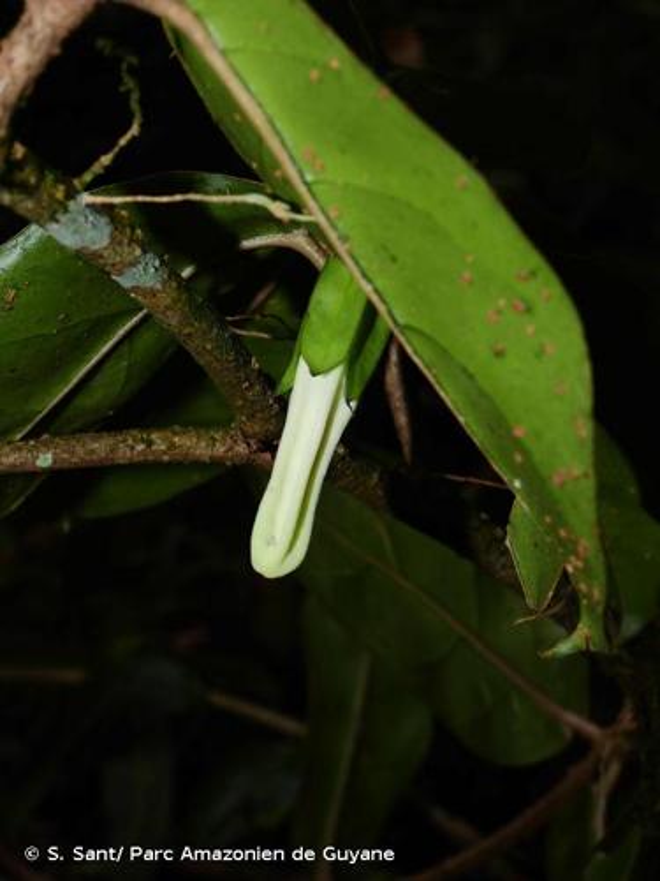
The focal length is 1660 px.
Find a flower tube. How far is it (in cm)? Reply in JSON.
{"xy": [315, 416], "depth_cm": 23.3}
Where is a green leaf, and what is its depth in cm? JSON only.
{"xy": [442, 631], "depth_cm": 35.5}
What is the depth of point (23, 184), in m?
0.21
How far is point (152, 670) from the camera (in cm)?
44.4
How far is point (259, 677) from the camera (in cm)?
46.1
